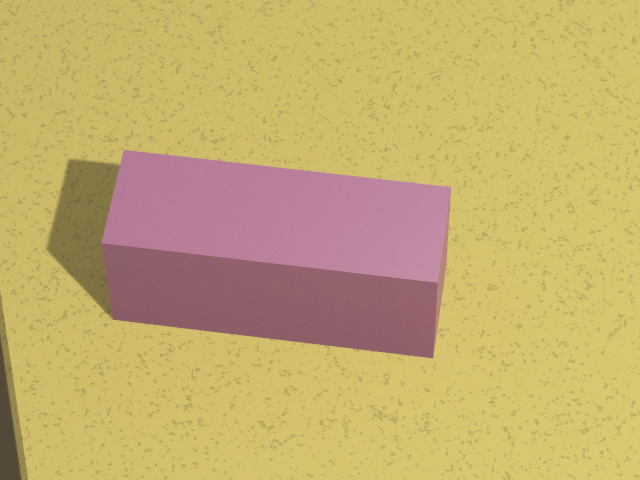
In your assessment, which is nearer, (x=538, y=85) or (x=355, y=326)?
(x=355, y=326)

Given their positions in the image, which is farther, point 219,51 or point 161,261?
point 219,51

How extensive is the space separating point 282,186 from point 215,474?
0.086 m

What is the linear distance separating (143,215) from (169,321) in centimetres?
4.1

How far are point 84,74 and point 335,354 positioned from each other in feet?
0.438

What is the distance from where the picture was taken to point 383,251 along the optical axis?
680 mm

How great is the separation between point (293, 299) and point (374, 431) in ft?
0.148

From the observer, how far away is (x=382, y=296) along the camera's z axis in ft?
2.245

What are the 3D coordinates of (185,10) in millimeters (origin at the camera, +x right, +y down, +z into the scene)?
(-44, -76, 784)

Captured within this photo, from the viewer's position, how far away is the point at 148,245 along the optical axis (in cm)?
68.2

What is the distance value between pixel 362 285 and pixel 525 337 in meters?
0.060

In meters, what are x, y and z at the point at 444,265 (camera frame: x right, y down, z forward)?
(0.037, 0.008, 0.712)

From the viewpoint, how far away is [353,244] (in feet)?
2.237

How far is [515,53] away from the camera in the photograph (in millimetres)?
773

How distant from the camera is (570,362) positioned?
2.320ft

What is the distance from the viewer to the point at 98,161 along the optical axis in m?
0.750

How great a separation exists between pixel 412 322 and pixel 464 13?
0.441 ft

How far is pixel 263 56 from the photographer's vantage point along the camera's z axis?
30.44 inches

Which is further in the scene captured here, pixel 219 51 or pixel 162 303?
pixel 219 51

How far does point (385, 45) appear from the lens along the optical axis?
0.775m

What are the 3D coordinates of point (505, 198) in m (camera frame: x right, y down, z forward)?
(0.058, -0.013, 0.741)
